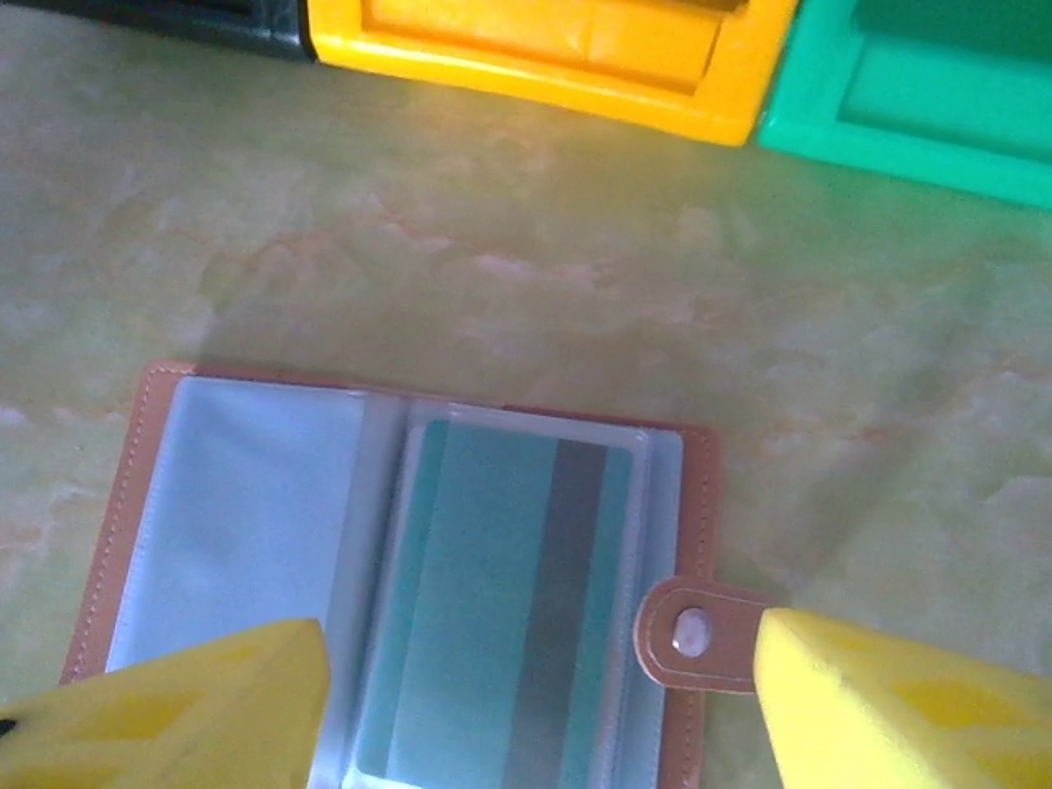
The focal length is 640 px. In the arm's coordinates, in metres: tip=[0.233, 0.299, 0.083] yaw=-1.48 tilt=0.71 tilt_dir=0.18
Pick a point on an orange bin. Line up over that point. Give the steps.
Orange bin: at (543, 50)
Spot straight below the gripper: (562, 617)
Offset right in the picture: about 0.002 m
Offset up in the picture: about 0.138 m
Picture right, in the arm's axes = (cos(yaw), sin(yaw)) = (cos(-1.48), sin(-1.48)) = (0.091, -0.996)
Picture up, in the arm's axes = (-sin(yaw), cos(yaw)) = (0.996, 0.091)
Move = offset right * picture right + offset up * picture up = 0.002 * (0.091, -0.996) + 0.138 * (0.996, 0.091) = (0.138, 0.011) m
Target = tip + move = (0.233, 0.299) + (0.138, 0.011) = (0.371, 0.310) m
Distance to move = sqrt(0.138^2 + 0.011^2) = 0.138 m
Lined up before the move (within 0.02 m)? 0.138 >= 0.02, so no
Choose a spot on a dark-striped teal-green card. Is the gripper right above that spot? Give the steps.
Dark-striped teal-green card: at (493, 609)
Spot straight below the gripper: (562, 617)
Offset right in the picture: about -0.017 m
Offset up in the picture: about 0.003 m
Picture right, in the arm's axes = (cos(yaw), sin(yaw)) = (cos(-1.48), sin(-1.48)) = (0.091, -0.996)
Picture up, in the arm's axes = (-sin(yaw), cos(yaw)) = (0.996, 0.091)
Move = offset right * picture right + offset up * picture up = -0.017 * (0.091, -0.996) + 0.003 * (0.996, 0.091) = (0.001, 0.017) m
Target = tip + move = (0.233, 0.299) + (0.001, 0.017) = (0.234, 0.316) m
Distance to move = sqrt(0.001^2 + 0.017^2) = 0.017 m
Lined up (within 0.02 m)? 0.017 < 0.02, so yes
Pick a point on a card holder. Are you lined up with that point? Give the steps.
Card holder: at (247, 493)
Spot straight below the gripper: (562, 617)
Offset right in the picture: about -0.079 m
Offset up in the picture: about 0.031 m
Picture right, in the arm's axes = (cos(yaw), sin(yaw)) = (cos(-1.48), sin(-1.48)) = (0.091, -0.996)
Picture up, in the arm's axes = (-sin(yaw), cos(yaw)) = (0.996, 0.091)
Move = offset right * picture right + offset up * picture up = -0.079 * (0.091, -0.996) + 0.031 * (0.996, 0.091) = (0.024, 0.082) m
Target = tip + move = (0.233, 0.299) + (0.024, 0.082) = (0.257, 0.381) m
Distance to move = sqrt(0.024^2 + 0.082^2) = 0.085 m
Lined up (within 0.02 m)? 0.085 >= 0.02, so no
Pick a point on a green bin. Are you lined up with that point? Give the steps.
Green bin: at (921, 83)
Spot straight below the gripper: (562, 617)
Offset right in the picture: about 0.088 m
Offset up in the picture: about 0.118 m
Picture right, in the arm's axes = (cos(yaw), sin(yaw)) = (cos(-1.48), sin(-1.48)) = (0.091, -0.996)
Picture up, in the arm's axes = (-sin(yaw), cos(yaw)) = (0.996, 0.091)
Move = offset right * picture right + offset up * picture up = 0.088 * (0.091, -0.996) + 0.118 * (0.996, 0.091) = (0.126, -0.077) m
Target = tip + move = (0.233, 0.299) + (0.126, -0.077) = (0.359, 0.222) m
Distance to move = sqrt(0.126^2 + (-0.077)^2) = 0.148 m
Lined up (within 0.02 m)? 0.148 >= 0.02, so no
